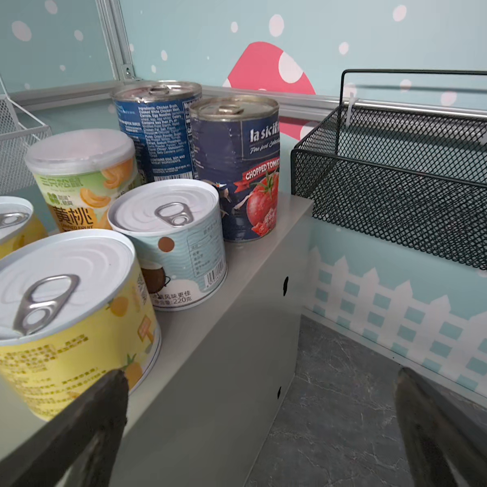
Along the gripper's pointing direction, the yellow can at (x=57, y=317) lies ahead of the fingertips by 0.028 m.
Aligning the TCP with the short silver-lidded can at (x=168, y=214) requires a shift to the left.
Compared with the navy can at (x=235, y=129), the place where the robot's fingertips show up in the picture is lower.
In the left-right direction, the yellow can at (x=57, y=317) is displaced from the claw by 0.085 m left.
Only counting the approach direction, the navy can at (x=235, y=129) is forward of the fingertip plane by 0.150 m.
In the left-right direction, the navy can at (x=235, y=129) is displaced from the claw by 0.015 m left.
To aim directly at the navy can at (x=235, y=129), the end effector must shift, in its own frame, up.
